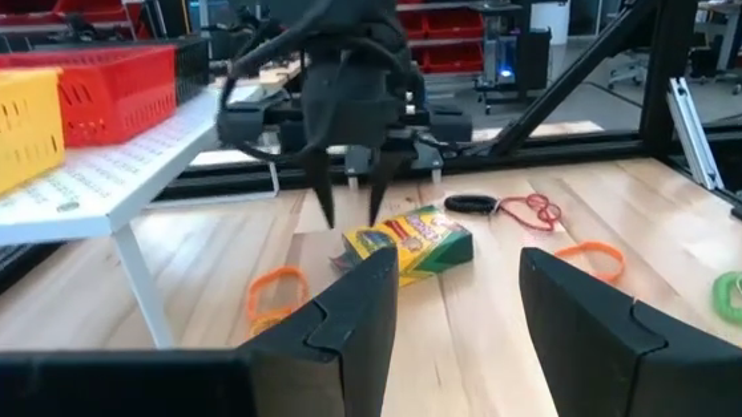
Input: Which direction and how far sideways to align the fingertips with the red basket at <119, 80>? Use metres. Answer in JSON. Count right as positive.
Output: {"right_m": -0.220}
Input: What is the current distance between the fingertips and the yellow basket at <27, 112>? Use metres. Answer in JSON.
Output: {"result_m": 0.276}
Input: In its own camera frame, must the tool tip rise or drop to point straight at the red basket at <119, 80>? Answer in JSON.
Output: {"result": "up"}
